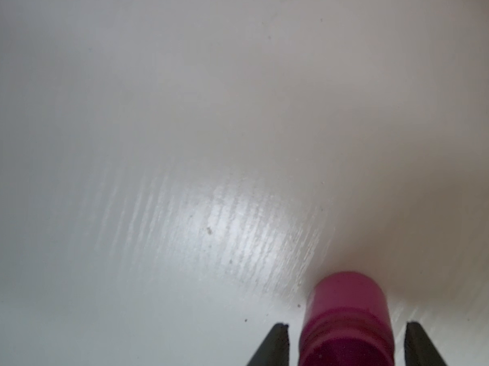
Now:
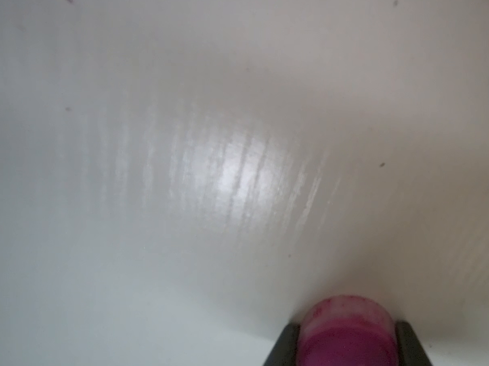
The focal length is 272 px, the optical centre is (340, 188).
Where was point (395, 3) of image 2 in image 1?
[471, 318]
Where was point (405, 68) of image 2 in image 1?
[473, 345]
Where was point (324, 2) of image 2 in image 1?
[435, 317]
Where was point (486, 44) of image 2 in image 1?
out of view
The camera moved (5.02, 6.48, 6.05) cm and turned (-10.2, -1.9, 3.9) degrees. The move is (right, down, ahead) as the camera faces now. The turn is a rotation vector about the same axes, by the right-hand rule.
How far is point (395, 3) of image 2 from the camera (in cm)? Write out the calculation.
In image 1: (471, 318)
Lens distortion: small, but non-square pixels can throw off triangulation
Depth by eye ≈ 6.0 cm
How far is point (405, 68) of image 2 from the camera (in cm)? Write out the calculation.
In image 1: (473, 345)
Lens distortion: small, but non-square pixels can throw off triangulation
Depth by eye ≈ 6.5 cm
